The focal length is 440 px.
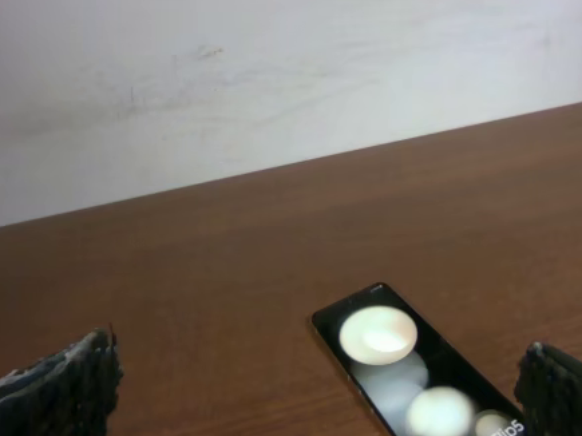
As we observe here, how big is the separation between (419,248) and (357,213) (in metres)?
0.095

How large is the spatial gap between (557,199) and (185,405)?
389 mm

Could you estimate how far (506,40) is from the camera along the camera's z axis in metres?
0.558

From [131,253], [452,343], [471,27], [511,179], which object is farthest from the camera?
[471,27]

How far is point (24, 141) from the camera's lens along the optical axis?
1.930 ft

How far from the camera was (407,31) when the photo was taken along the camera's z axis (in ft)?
1.792

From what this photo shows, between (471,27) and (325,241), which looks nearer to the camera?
(325,241)

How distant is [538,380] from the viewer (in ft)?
0.299

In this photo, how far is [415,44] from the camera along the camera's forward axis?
0.555 metres

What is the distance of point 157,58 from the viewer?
547 mm

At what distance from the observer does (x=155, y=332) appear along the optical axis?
1.249 ft

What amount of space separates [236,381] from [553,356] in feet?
0.860

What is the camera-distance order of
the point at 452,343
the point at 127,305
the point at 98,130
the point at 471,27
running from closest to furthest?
the point at 452,343 → the point at 127,305 → the point at 471,27 → the point at 98,130

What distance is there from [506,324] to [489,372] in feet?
0.151

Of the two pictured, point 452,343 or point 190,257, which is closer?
point 452,343

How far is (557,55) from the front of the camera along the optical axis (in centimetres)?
57.1

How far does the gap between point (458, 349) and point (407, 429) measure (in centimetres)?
7.2

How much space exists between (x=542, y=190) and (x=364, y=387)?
302 mm

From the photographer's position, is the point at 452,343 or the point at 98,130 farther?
the point at 98,130

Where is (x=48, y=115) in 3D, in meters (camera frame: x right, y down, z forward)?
(-0.307, -0.131, 0.575)

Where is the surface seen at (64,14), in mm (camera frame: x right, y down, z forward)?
(-261, -237, 519)

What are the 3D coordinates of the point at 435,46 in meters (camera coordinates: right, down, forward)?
(0.192, -0.228, 0.557)

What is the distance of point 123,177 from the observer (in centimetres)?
62.2
